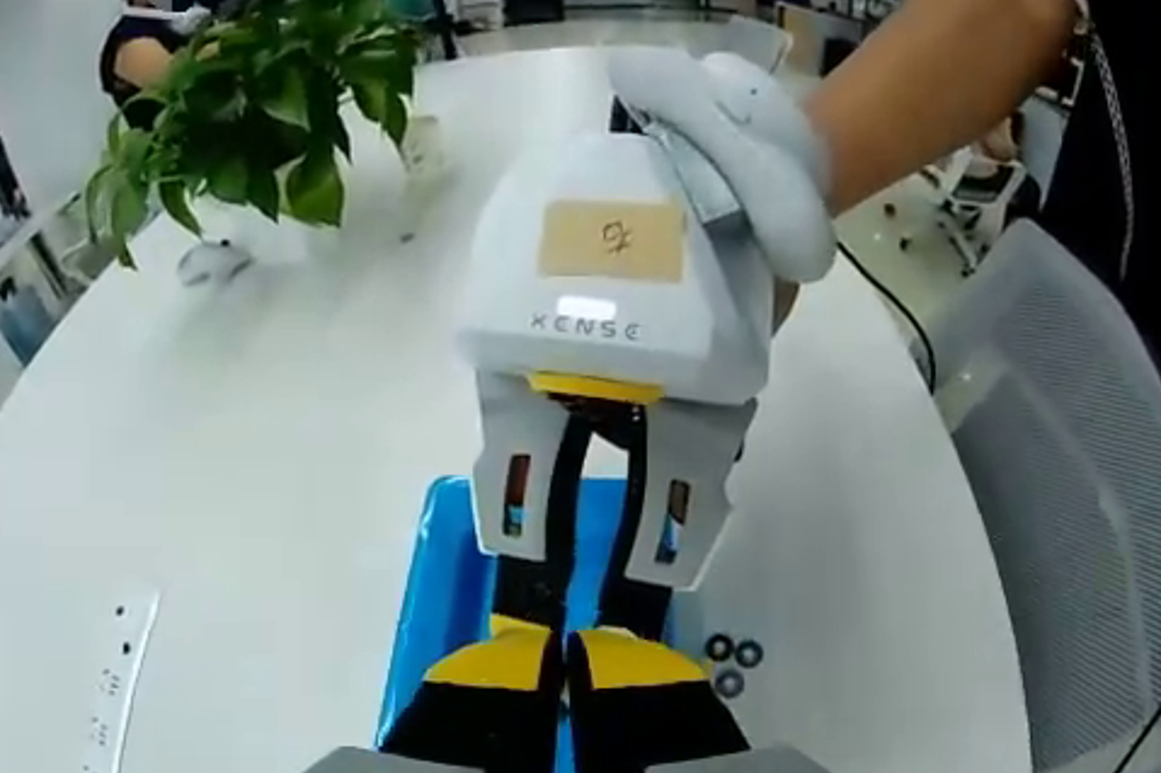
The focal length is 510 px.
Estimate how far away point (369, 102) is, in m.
0.405
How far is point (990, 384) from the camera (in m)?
0.309
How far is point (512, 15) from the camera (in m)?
4.898
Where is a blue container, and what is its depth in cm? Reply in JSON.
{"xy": [444, 614], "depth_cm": 24.5}
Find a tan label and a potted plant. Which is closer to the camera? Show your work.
Tan label: pixel (590, 238), depth ≈ 8.8 cm
Potted plant: pixel (250, 132), depth ≈ 34.7 cm
Compare the depths: 8.8 < 34.7
Answer: tan label
